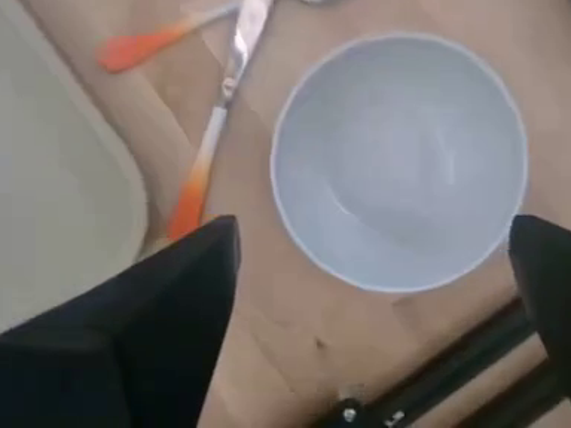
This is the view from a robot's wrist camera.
Need the left-right offset of the bowl seen at 400,180 wrt the fingertips.
A: right 2 inches B: left 2 inches
A
What's the along-axis gap between the gripper tips and the bowl seen at 400,180?
A: 24 inches B: 14 inches C: 8 inches D: 40 inches
C
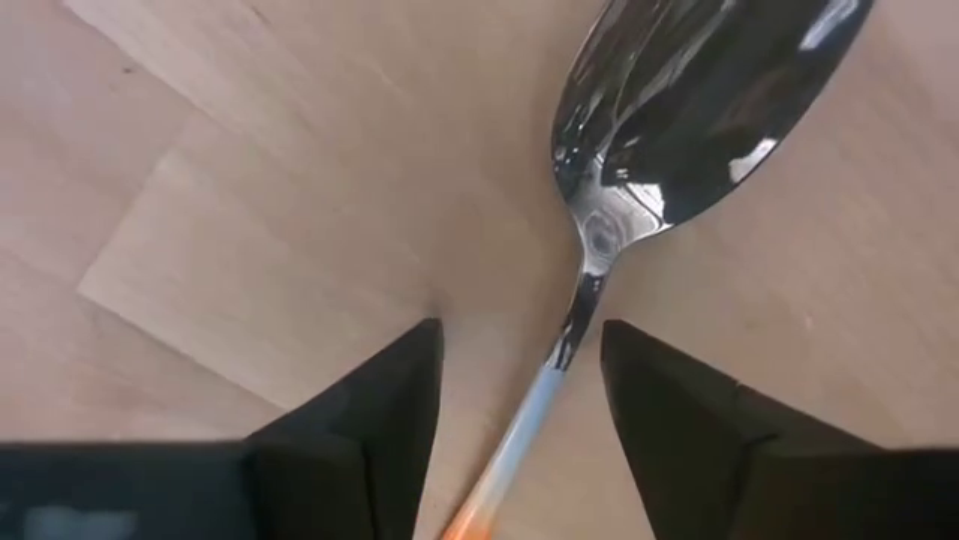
Need the left-right offset of the spoon seen at 682,90 wrt the fingertips.
A: left 1 inch B: right 1 inch
B
